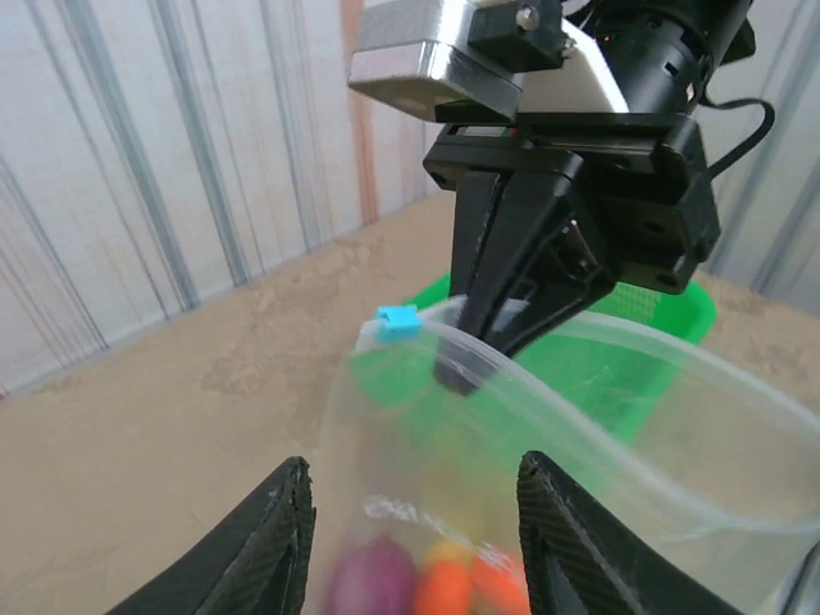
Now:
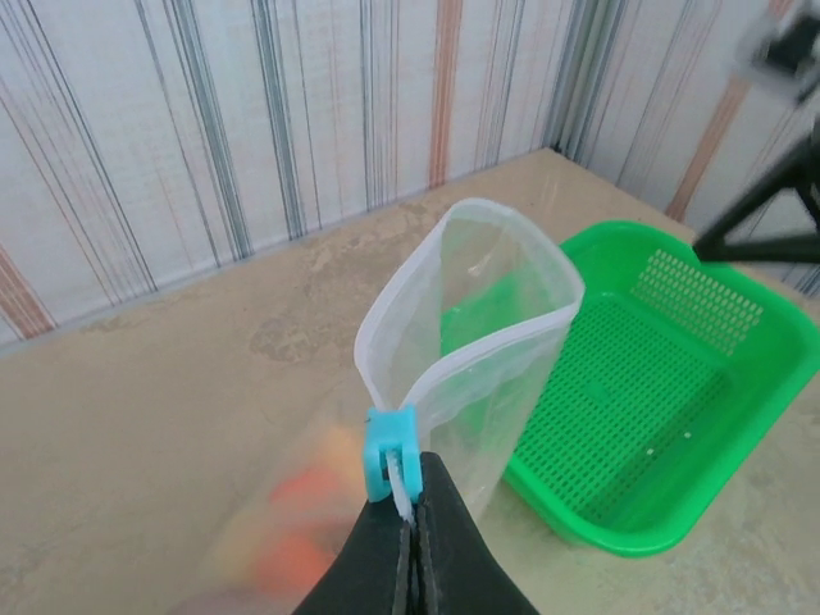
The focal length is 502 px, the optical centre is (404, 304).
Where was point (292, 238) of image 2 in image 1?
[237, 284]
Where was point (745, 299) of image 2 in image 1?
hidden
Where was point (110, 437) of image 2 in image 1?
[66, 488]
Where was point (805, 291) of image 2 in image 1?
[708, 272]
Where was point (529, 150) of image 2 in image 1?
hidden
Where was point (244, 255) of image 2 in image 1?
[191, 305]
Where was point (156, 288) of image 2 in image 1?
[107, 346]
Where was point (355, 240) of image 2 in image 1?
[296, 278]
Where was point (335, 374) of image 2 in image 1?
[284, 400]
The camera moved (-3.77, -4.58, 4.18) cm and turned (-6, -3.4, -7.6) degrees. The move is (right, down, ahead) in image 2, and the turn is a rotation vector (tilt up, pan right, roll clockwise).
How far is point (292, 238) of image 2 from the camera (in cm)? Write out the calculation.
In image 1: (237, 284)
Lens distortion: small
Corrected for the turn = (237, 284) rotated by (6, 3.4, 7.6) degrees = (275, 212)
Disparity in y = 212 - 238 = -26 px
Pixels from centre = 212 - 304 = -92 px
Depth = (focal length · move down - pixels from centre · move ahead) / disparity = (502 · (-4.58) - (-92) · 4.18) / (-26) = (-2299.16 - (-384.56)) / (-26) = -1914.6 / (-26) = 73.6 cm
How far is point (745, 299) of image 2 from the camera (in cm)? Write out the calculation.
In image 1: hidden, so can't triangulate
Depth by eye ≈ 54.0 cm
